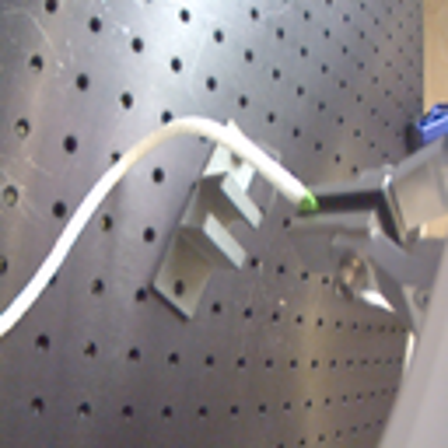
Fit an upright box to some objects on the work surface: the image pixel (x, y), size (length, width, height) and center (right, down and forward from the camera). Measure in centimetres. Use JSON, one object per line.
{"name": "metal bracket", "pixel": [201, 243], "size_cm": [7.7, 3.1, 2.9], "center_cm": [-0.5, 0.1, 19.8]}

